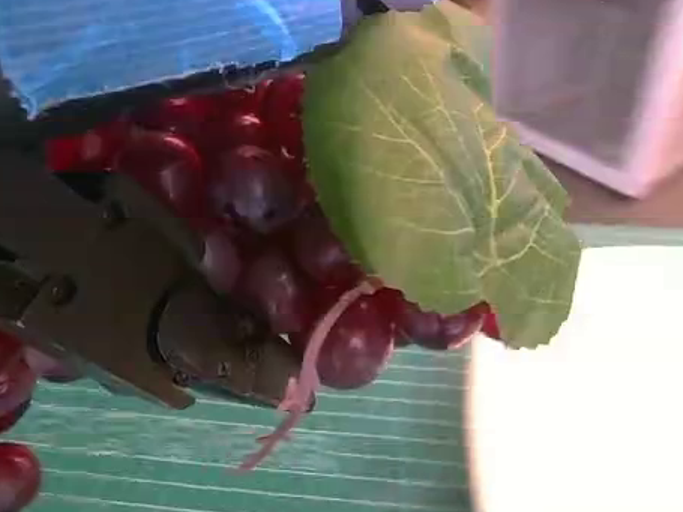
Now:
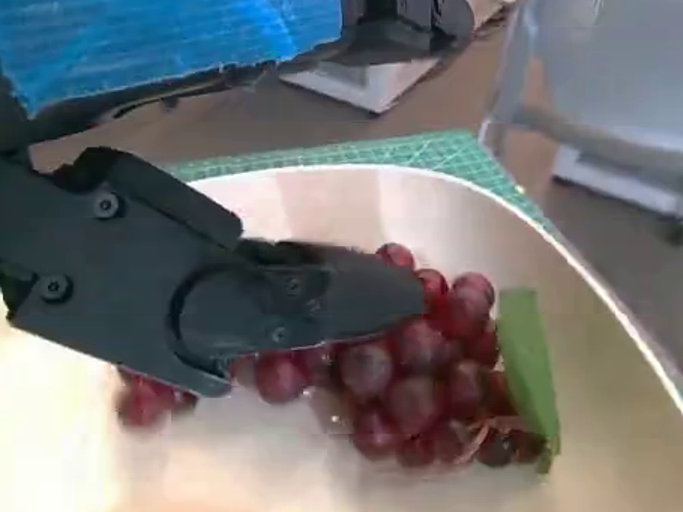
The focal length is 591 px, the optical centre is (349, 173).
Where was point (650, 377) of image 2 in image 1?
out of view
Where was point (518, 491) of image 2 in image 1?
out of view
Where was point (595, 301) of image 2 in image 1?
out of view
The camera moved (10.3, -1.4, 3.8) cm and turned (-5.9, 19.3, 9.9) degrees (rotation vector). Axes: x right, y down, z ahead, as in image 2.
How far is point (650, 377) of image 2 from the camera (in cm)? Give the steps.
In image 1: out of view, so can't triangulate
Depth by eye ≈ 20.9 cm
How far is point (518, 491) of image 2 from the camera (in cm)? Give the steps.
In image 1: out of view, so can't triangulate
Depth by eye ≈ 21.5 cm
